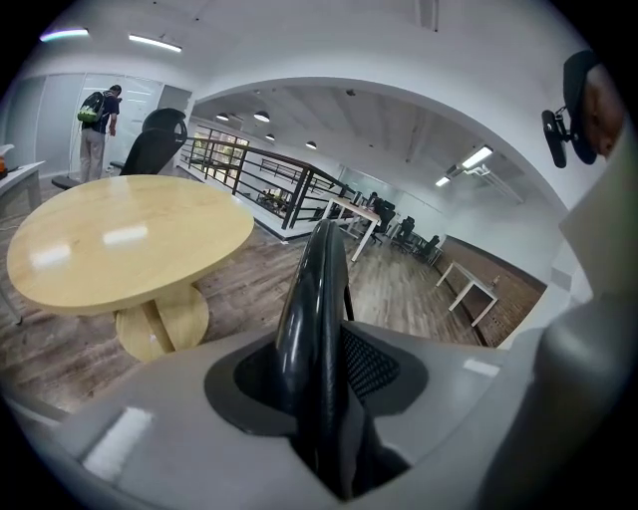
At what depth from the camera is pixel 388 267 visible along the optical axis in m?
2.749

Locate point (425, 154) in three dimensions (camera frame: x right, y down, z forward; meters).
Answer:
(3.882, -3.402, 3.980)

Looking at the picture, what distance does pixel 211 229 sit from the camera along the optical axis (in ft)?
0.805

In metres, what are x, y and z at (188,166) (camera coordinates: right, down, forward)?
(-3.358, -2.303, 3.016)

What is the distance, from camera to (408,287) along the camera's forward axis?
2284mm

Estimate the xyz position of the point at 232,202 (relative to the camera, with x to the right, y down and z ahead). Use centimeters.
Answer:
(-23.9, -14.7, 40.2)

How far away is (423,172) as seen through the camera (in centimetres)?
472.3

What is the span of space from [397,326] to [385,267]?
4.962 ft

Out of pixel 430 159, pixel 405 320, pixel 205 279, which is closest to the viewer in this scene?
pixel 205 279

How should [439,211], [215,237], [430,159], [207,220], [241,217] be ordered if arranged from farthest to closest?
1. [439,211]
2. [430,159]
3. [241,217]
4. [207,220]
5. [215,237]

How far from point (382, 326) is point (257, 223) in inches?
78.01

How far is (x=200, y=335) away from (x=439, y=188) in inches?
286.76

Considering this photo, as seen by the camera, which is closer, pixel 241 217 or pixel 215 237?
pixel 215 237

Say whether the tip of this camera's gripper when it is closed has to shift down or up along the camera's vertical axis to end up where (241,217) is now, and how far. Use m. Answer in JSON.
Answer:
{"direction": "up", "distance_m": 0.138}

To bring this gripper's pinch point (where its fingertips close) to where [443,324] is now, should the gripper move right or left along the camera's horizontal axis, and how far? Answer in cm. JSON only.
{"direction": "right", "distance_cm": 188.5}

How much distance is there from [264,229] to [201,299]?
5.124 ft

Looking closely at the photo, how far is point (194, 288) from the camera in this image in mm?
562

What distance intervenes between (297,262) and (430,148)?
5.461 metres

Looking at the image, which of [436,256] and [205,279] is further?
[436,256]

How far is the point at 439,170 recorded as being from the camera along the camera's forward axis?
4.309 meters

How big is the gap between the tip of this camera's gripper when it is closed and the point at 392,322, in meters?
1.617

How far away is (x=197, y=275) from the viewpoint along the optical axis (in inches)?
6.49

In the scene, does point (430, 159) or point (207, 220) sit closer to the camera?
point (207, 220)

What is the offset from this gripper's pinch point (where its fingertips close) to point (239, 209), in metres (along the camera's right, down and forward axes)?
(-0.210, -0.170, 0.268)

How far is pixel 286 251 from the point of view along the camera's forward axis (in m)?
1.731

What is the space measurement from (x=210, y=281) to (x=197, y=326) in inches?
23.02

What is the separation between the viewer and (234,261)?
1.231 metres
